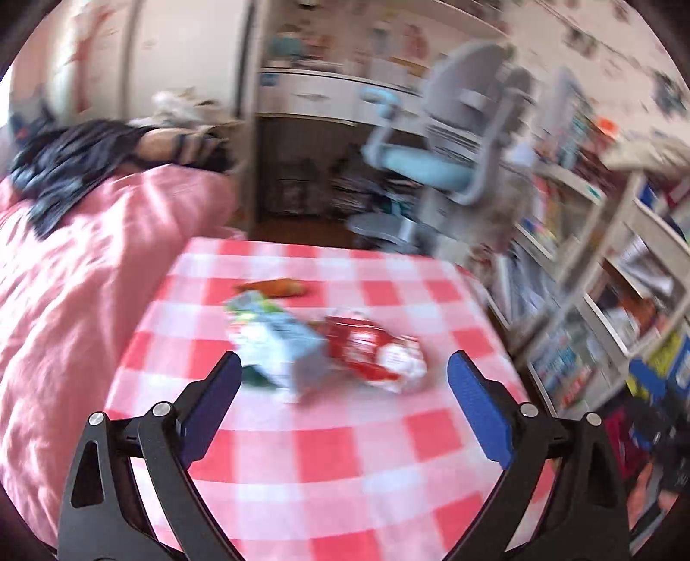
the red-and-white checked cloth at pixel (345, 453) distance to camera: 205 mm
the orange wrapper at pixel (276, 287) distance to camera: 340 mm
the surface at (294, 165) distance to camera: 1461 mm
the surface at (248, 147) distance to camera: 907 mm
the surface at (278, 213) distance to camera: 1380 mm
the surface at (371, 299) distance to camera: 374 mm
